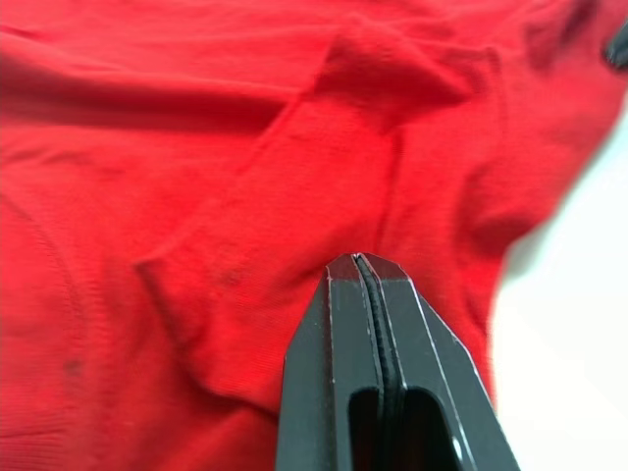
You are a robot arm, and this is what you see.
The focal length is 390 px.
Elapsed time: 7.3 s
Depth estimate for the red cloth @ [246, 196], please. [millimeters] 104 mm
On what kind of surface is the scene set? The scene is set on a plain white surface.
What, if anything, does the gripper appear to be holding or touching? The gripper appears to be at or just above the red fabric, although it is unclear whether it is gripping any of it.
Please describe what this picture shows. A dark gripper with its jaws close together is positioned over a crumpled red fabric item lying on a white surface.
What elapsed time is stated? 7.3 seconds
